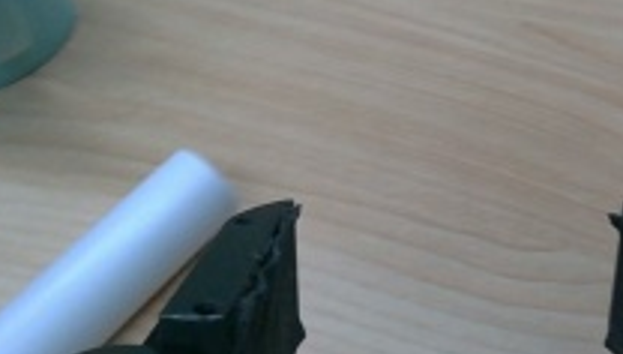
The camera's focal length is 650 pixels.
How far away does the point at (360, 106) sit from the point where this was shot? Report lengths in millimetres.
About 229 millimetres

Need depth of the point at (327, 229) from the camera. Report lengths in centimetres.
About 20.0 centimetres

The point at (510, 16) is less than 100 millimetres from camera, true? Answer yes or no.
No

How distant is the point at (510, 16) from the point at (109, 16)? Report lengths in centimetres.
About 16.2 centimetres

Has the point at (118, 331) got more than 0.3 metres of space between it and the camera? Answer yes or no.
No

